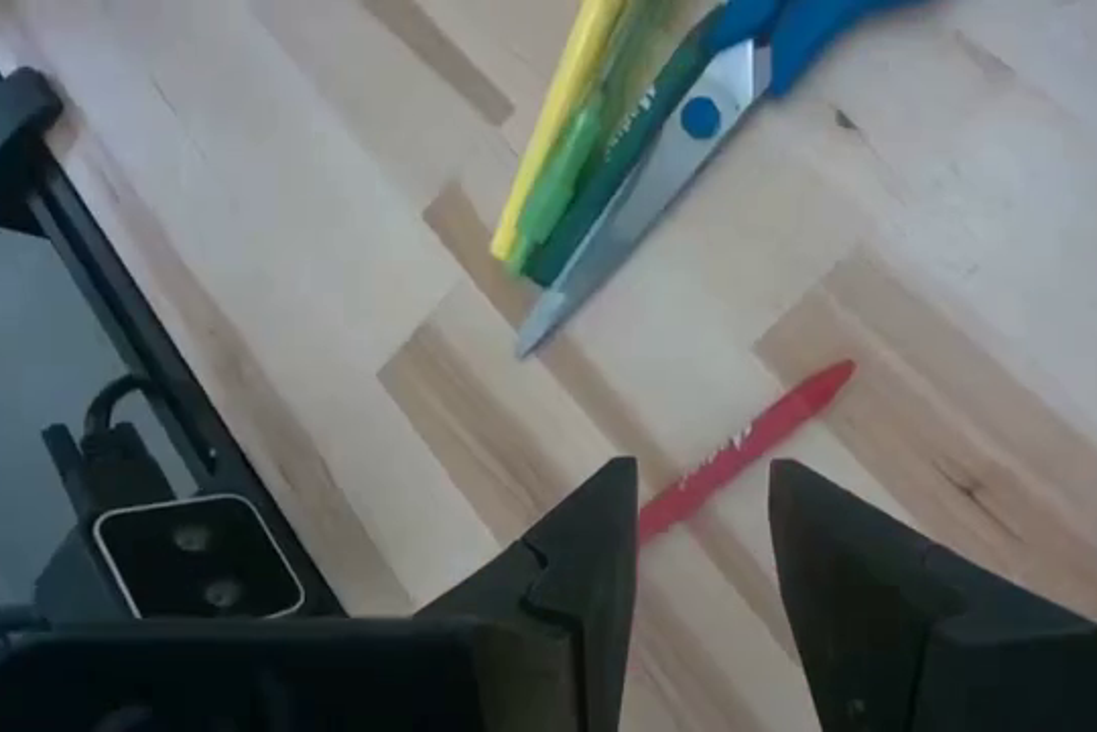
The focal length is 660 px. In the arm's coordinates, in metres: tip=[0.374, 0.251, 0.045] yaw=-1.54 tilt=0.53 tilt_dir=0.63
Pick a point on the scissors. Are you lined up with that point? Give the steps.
Scissors: pixel (742, 59)
Where the gripper would land: (755, 459)
Error right in the image ≈ -0.002 m
Error up in the image ≈ 0.101 m
Image right, in the arm's axes = (cos(yaw), sin(yaw)) = (cos(-1.54), sin(-1.54)) = (0.031, -1.000)
Image up, in the arm's axes = (-sin(yaw), cos(yaw)) = (1.000, 0.031)
Move = error right * image right + error up * image up = -0.002 * (0.031, -1.000) + 0.101 * (1.000, 0.031) = (0.101, 0.005) m
Target = tip + move = (0.374, 0.251) + (0.101, 0.005) = (0.475, 0.256) m
Length of the move = sqrt(0.101^2 + 0.005^2) = 0.101 m
Lined up (within 0.02 m)? 0.101 >= 0.02, so no
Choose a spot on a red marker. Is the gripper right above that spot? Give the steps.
Red marker: pixel (677, 501)
Where the gripper would land: (755, 459)
Error right in the image ≈ -0.019 m
Error up in the image ≈ -0.010 m
Image right, in the arm's axes = (cos(yaw), sin(yaw)) = (cos(-1.54), sin(-1.54)) = (0.031, -1.000)
Image up, in the arm's axes = (-sin(yaw), cos(yaw)) = (1.000, 0.031)
Move = error right * image right + error up * image up = -0.019 * (0.031, -1.000) + (-0.010) * (1.000, 0.031) = (-0.011, 0.019) m
Target = tip + move = (0.374, 0.251) + (-0.011, 0.019) = (0.363, 0.270) m
Length of the move = sqrt((-0.011)^2 + 0.019^2) = 0.022 m
Lined up (within 0.02 m)? 0.022 >= 0.02, so no
